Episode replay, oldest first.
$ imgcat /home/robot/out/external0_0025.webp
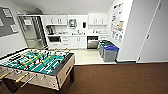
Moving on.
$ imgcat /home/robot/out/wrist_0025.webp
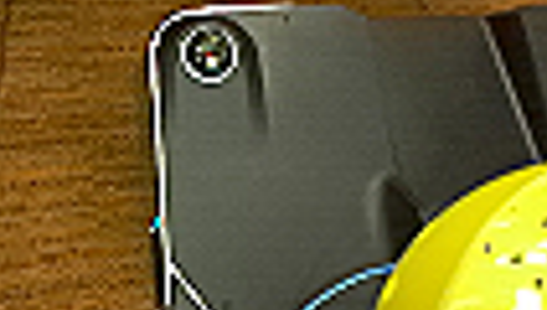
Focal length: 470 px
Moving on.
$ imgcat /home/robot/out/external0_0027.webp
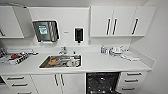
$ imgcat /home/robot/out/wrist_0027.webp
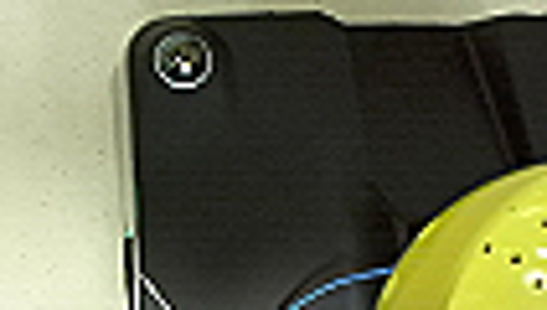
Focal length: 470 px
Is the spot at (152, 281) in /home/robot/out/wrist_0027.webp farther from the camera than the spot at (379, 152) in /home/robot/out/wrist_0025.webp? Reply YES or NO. NO
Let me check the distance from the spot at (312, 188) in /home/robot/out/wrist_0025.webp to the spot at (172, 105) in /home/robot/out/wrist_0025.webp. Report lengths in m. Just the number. 0.150
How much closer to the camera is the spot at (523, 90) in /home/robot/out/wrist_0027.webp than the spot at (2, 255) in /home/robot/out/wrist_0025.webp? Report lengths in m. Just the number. 0.144
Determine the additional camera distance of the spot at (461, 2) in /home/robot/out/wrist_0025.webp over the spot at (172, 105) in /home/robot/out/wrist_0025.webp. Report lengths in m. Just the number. 0.430
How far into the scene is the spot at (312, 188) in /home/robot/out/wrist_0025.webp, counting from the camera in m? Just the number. 0.438
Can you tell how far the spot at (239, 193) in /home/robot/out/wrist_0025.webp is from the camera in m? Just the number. 0.426
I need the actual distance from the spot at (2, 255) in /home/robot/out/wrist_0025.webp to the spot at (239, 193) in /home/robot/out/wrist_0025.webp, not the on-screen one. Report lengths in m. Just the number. 0.446
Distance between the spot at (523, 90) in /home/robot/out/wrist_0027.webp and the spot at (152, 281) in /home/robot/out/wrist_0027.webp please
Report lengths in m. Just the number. 0.447
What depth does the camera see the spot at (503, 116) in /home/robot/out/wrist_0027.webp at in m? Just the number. 0.537
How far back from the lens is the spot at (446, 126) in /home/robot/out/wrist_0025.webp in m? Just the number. 0.518
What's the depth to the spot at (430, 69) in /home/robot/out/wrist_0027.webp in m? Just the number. 0.556
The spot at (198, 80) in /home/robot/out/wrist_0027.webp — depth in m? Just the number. 0.449
